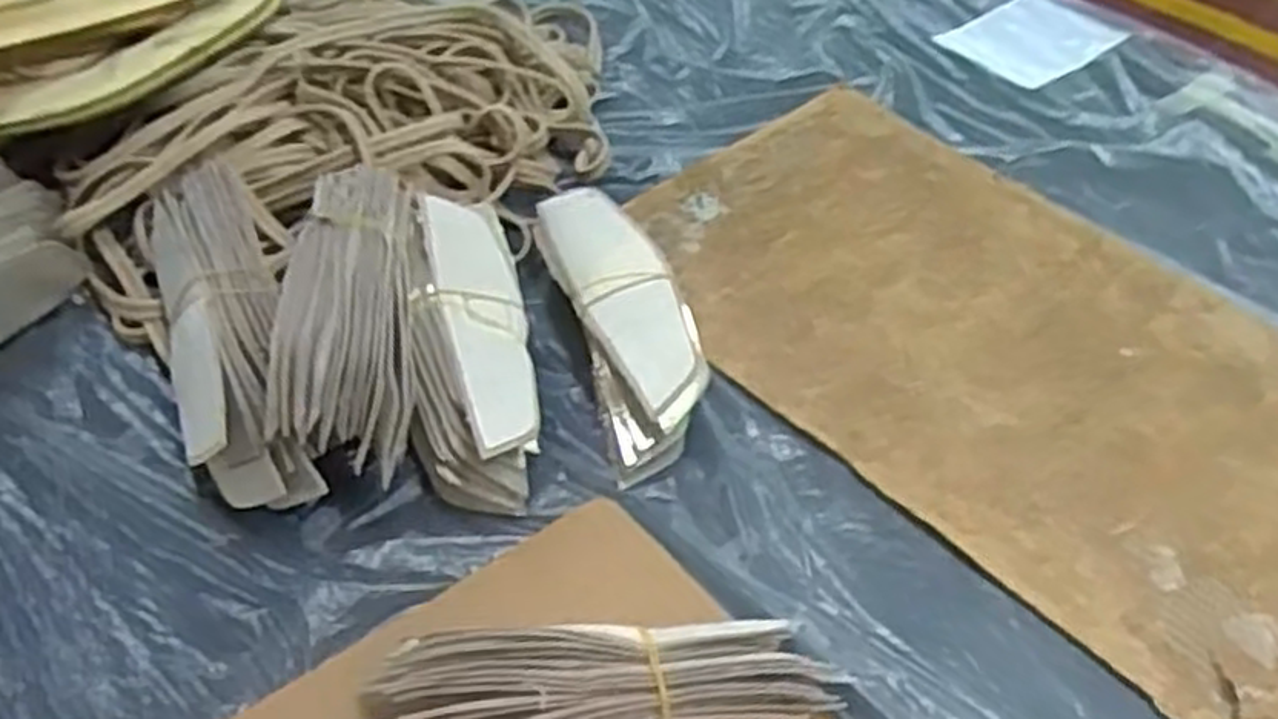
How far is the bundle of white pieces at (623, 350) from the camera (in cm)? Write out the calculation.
Edges: (583, 188), (676, 461)
Physical size ≈ 16.8 cm
Size in the image = sqrt((676 - 583)^2 + (461 - 188)^2) = 288 px
Focal length ≈ 1100 px
Distance = focal length * physical size / size in the image = 1100 * 16.8 / 288 = 64.2 cm
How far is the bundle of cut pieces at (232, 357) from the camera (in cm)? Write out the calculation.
Edges: (191, 168), (276, 510)
Physical size ≈ 19.7 cm
Size in the image = sqrt((276 - 191)^2 + (510 - 168)^2) = 352 px
Distance = focal length * physical size / size in the image = 1100 * 19.7 / 352 = 61.6 cm
